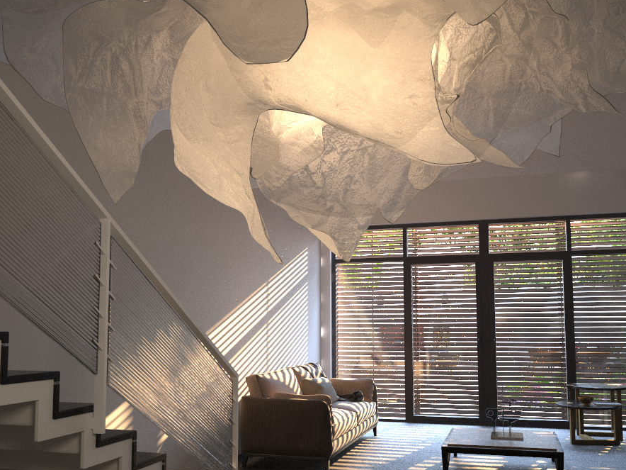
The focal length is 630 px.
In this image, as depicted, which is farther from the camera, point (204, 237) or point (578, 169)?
point (578, 169)

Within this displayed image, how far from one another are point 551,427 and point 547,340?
3.85 ft

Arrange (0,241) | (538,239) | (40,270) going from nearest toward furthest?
1. (0,241)
2. (40,270)
3. (538,239)

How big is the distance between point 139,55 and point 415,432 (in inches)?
310

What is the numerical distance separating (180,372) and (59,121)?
1.85m

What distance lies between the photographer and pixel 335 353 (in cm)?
939

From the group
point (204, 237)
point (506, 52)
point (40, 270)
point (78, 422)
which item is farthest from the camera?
point (204, 237)

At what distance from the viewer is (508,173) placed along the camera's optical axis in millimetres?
8407

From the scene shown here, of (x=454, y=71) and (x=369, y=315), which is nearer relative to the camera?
(x=454, y=71)

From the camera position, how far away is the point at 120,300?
9.97ft

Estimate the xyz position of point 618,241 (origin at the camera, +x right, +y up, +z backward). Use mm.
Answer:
(4178, -87, -8497)

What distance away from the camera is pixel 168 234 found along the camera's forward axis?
5342 millimetres

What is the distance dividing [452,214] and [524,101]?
8219 mm

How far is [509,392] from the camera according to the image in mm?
8633

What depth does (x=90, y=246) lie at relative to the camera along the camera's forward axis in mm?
2858

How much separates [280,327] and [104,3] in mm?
7155

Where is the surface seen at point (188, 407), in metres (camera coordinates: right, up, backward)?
(-0.72, -1.00, -3.61)

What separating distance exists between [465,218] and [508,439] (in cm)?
388

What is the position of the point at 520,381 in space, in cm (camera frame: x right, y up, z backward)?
(291, -204, -861)

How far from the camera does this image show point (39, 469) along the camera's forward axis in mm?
3255

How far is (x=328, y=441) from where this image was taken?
19.0 feet

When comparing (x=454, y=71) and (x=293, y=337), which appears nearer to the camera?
(x=454, y=71)

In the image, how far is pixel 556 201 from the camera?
8.65 meters
